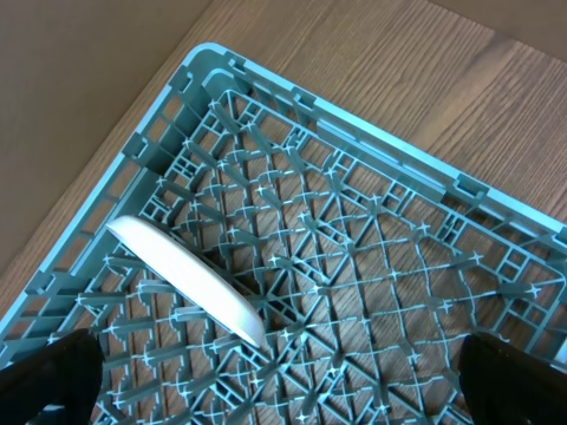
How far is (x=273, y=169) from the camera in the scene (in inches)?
19.39

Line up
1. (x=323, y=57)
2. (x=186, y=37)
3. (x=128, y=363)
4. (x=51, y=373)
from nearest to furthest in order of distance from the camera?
(x=51, y=373), (x=128, y=363), (x=323, y=57), (x=186, y=37)

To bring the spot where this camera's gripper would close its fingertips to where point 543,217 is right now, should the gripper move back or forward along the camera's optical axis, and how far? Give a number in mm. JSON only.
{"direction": "forward", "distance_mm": 236}

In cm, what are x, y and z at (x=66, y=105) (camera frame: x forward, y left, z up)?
(47.9, 27.4, 13.5)

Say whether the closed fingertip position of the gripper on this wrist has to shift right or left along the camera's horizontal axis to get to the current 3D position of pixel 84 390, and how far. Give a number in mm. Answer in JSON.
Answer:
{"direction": "left", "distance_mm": 45}

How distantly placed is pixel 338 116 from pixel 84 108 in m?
0.341

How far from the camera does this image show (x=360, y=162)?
0.465 metres

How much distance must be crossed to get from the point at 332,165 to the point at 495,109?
0.671 feet

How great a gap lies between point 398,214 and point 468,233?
7.7cm

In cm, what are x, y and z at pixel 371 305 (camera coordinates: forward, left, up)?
(43.5, -10.0, -10.5)

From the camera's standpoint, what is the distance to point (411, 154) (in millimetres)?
365

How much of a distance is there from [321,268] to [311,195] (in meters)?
0.089

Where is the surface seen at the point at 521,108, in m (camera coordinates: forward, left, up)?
(0.451, -0.281, 0.123)

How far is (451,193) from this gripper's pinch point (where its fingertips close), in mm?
344

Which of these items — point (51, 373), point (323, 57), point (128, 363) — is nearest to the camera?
point (51, 373)

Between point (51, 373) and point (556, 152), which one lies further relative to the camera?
point (556, 152)

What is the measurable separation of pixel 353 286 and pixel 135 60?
0.417 metres

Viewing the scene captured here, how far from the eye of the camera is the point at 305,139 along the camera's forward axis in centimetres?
48.8

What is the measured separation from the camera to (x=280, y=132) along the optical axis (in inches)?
19.64

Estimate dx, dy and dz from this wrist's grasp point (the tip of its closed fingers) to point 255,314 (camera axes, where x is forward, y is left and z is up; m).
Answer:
(0.224, 0.022, -0.050)

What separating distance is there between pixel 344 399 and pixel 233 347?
0.136 m

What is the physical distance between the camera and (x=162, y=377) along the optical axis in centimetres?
46.9

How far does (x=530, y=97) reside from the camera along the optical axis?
451 mm

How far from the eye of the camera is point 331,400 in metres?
0.420

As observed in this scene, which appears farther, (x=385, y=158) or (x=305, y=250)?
(x=305, y=250)

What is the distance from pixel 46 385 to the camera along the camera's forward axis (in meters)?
0.073

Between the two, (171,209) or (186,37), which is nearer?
(171,209)
